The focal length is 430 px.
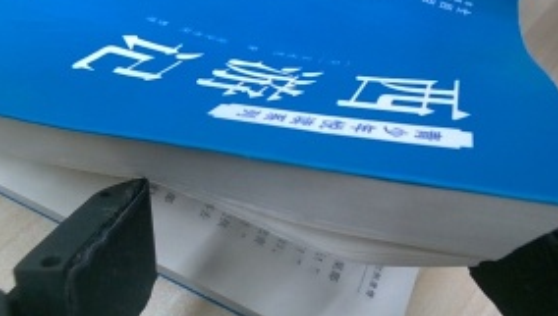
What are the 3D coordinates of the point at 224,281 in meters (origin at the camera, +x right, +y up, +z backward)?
(-0.019, -0.043, -0.148)

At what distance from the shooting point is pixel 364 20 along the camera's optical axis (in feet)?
0.463

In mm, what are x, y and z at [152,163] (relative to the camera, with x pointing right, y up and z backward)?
(-26, -1, -88)

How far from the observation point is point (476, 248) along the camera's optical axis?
0.071m

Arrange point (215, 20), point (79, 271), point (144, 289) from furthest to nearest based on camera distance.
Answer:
point (215, 20), point (144, 289), point (79, 271)

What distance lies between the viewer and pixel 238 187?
3.10 inches

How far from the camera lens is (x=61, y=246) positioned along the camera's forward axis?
0.066 m

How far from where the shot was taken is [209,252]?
15.1 cm

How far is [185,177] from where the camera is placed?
8.6 cm

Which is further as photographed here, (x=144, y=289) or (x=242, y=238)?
(x=242, y=238)

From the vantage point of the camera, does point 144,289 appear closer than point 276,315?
Yes

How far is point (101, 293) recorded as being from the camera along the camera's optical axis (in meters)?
0.067

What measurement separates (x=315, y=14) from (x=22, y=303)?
115 mm

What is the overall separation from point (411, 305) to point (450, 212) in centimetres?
10.0

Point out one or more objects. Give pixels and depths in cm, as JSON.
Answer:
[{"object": "raised page block", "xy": [268, 191], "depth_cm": 7.5}]

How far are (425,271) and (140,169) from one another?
0.114 m

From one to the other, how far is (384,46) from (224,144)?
76 mm

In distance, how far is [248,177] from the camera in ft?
0.245
